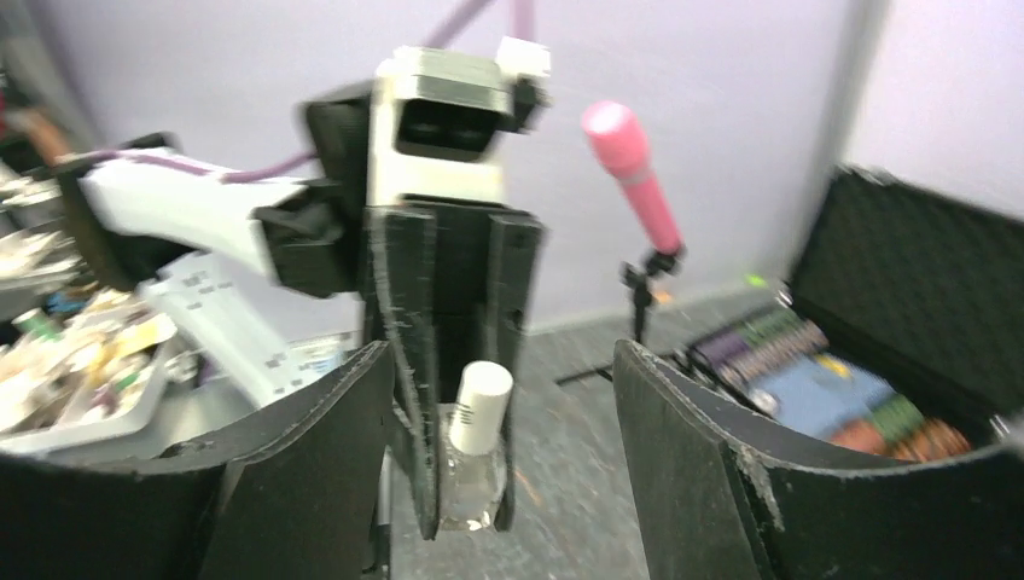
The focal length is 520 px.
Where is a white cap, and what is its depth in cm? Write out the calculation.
Position in the image: (484, 389)
Endpoints: (456, 402), (503, 414)
Size in the image = sqrt((503 - 456)^2 + (414 - 402)^2) = 49 px
True size ≈ 1.6 cm
Depth = focal length * true size / size in the image = 520 * 1.6 / 49 = 17.0 cm
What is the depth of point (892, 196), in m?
0.62
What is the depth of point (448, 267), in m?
0.23
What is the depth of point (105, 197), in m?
0.40
